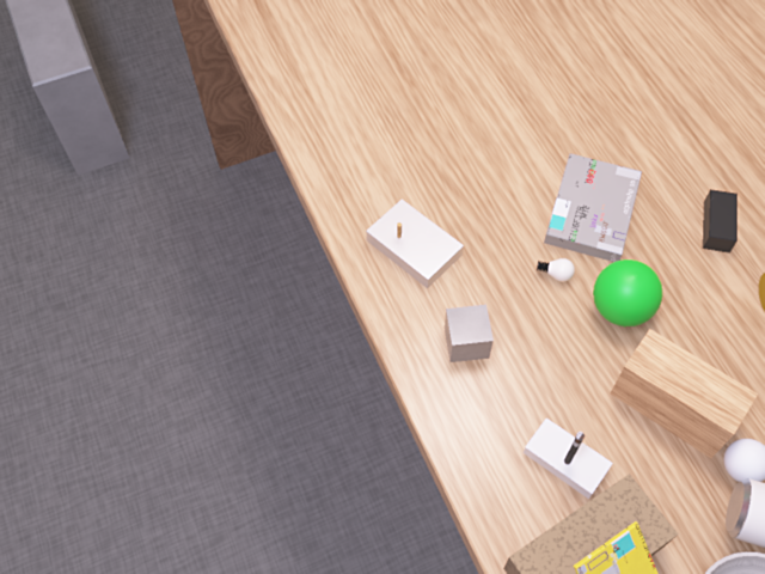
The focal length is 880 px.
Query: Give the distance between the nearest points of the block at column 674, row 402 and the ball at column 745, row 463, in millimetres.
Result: 5
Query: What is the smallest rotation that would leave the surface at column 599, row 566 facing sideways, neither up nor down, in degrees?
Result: 46
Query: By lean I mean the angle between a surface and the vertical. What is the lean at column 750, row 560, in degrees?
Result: 29
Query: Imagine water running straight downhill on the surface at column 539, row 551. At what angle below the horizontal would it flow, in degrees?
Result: 0
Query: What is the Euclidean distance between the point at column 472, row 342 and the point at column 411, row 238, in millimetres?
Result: 145
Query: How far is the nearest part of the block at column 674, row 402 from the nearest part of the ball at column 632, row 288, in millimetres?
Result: 22
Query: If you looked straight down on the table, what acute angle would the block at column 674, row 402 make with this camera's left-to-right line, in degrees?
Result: 37
